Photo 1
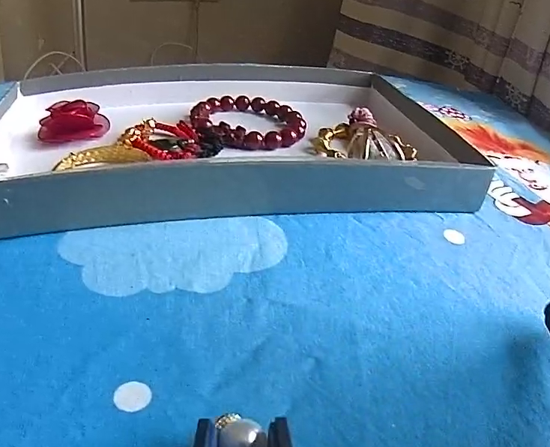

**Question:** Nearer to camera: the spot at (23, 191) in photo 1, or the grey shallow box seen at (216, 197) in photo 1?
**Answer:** the spot at (23, 191) in photo 1

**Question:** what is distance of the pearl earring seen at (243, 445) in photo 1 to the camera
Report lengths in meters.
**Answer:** 0.109 meters

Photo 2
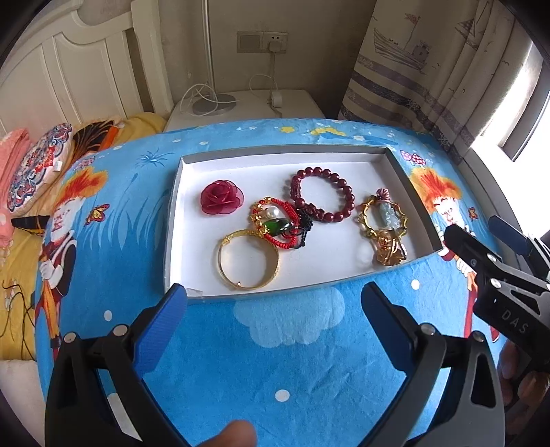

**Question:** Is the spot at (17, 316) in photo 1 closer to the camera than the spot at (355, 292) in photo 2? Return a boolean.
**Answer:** true

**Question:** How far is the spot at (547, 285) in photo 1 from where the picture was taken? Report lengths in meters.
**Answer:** 0.218 meters

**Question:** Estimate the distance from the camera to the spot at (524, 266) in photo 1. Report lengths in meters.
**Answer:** 0.229 meters

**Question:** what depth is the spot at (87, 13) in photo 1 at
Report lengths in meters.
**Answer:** 0.789 meters

